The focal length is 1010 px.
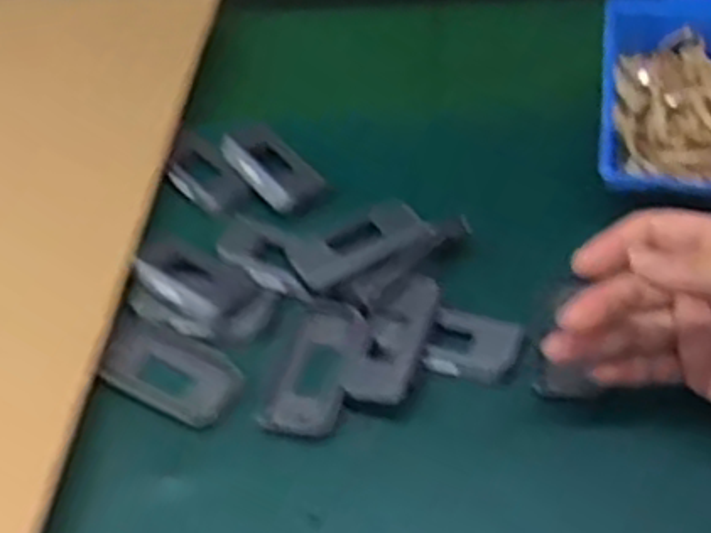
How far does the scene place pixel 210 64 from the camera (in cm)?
74.3

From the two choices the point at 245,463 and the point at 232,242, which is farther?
the point at 232,242

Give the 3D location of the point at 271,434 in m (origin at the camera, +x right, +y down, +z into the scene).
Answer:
(-0.040, 0.080, 0.488)

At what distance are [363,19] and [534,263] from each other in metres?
0.29

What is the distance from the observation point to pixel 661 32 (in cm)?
58.1

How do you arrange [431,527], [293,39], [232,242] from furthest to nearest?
[293,39], [232,242], [431,527]

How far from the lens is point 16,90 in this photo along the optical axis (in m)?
0.69

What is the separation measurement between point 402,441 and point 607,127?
211mm

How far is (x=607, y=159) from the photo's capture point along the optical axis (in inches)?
21.40

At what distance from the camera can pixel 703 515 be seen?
1.443 feet

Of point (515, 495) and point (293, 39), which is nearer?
point (515, 495)

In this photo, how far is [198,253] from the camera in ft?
1.84

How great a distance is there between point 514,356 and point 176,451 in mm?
170

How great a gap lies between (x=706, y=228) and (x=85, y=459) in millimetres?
310

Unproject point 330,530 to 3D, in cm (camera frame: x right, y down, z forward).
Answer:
(-1.1, 12.0, 46.2)

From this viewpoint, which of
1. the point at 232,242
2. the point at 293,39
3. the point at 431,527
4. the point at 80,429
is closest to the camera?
the point at 431,527

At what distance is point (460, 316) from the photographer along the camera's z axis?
0.52 m

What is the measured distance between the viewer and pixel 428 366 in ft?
1.63

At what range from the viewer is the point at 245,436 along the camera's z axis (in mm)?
489

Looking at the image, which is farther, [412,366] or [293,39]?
[293,39]

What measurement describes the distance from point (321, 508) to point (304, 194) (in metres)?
0.19

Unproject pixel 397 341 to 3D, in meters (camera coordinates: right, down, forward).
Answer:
(0.021, 0.038, 0.510)

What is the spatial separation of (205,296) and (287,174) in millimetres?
97
